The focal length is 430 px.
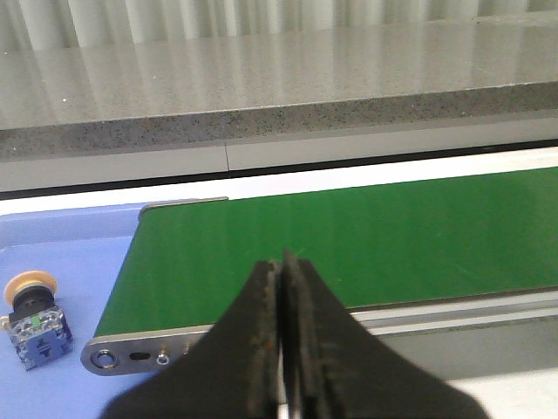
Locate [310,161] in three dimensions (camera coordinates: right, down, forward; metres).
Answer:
(0.043, -0.040, 0.590)

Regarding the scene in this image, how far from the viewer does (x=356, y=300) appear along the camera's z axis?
10.37 inches

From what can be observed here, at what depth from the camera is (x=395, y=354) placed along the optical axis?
0.072m

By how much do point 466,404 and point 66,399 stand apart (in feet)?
1.043

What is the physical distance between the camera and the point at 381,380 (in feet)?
0.208

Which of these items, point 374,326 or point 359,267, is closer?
point 374,326

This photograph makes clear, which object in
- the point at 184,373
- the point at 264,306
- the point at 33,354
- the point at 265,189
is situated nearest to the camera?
the point at 184,373

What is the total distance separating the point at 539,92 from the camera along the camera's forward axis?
0.552 metres

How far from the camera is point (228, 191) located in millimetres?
548

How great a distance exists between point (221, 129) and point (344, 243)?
0.934 ft

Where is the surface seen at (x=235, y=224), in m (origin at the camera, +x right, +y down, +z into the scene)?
(-0.036, 0.028, 0.350)

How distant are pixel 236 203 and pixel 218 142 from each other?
0.201 metres

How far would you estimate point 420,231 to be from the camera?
32.1 centimetres

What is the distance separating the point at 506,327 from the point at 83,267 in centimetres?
36.8

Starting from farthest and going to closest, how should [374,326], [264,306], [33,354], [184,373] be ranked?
[33,354] → [374,326] → [264,306] → [184,373]

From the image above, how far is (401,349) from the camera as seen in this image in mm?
274

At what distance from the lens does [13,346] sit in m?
0.345

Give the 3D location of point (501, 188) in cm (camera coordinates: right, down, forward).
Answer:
(19.0, -0.2, 36.8)

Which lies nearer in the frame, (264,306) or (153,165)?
(264,306)

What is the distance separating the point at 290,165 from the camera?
0.591m

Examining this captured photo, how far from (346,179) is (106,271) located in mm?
300

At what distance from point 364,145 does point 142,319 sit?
1.315 feet

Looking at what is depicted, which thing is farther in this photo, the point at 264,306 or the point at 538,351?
the point at 538,351
